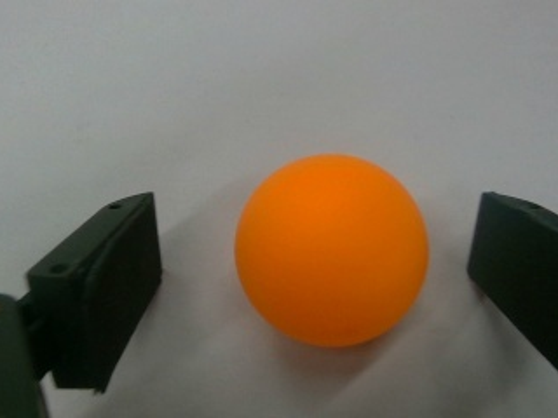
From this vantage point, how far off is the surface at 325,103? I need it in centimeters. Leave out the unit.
12.4

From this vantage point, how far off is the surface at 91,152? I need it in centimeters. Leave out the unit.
11.6

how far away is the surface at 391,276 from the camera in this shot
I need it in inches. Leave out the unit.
2.7

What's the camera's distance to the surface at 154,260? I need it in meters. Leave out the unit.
0.091

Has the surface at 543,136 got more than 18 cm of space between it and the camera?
no

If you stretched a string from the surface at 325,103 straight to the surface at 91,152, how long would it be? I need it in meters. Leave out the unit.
0.076

